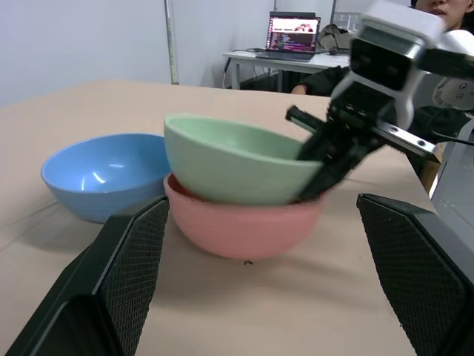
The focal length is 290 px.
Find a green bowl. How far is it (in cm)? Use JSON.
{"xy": [229, 162], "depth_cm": 18.0}
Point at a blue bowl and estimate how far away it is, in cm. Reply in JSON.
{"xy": [99, 176], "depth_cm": 33.3}
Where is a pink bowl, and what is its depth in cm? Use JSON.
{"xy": [234, 231], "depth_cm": 20.2}
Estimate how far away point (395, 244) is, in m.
0.078
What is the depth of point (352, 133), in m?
0.212
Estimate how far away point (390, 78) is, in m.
0.187
